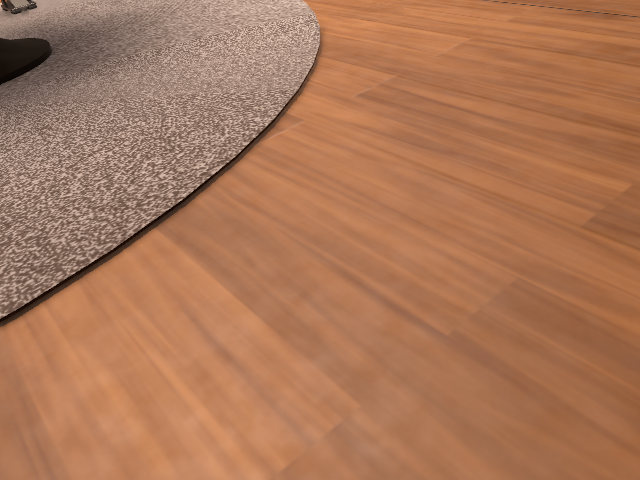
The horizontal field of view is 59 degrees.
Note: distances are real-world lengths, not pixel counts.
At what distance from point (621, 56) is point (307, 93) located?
0.650 metres

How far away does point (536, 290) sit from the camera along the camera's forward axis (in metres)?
0.666

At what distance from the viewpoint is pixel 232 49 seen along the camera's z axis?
1.594 meters

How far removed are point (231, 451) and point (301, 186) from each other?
492 mm

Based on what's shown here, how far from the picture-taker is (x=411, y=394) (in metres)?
0.578

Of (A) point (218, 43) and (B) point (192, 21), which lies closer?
(A) point (218, 43)

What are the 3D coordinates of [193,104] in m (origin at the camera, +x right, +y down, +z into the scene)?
(-0.290, -0.310, 1.303)

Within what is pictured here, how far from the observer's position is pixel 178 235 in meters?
0.889

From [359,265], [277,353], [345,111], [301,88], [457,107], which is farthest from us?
[301,88]

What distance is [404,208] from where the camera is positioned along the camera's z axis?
2.775ft

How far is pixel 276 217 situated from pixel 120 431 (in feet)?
1.298

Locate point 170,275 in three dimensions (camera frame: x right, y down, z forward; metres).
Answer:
(-0.212, 0.050, 0.808)

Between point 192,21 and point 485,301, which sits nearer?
point 485,301

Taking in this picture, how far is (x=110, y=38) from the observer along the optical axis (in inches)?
75.78

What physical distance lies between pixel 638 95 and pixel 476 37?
476 mm

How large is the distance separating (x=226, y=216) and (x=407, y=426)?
0.482 m

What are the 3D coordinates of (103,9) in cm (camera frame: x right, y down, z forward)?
(-88.7, -94.5, 233.3)

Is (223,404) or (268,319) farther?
(268,319)

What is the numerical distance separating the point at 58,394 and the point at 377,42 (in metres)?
1.155

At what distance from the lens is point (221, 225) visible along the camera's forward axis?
35.09 inches

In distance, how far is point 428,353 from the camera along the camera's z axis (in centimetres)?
61.7

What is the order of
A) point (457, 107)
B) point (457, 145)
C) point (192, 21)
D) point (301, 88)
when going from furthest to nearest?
point (192, 21), point (301, 88), point (457, 107), point (457, 145)

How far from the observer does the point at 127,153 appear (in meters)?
1.145
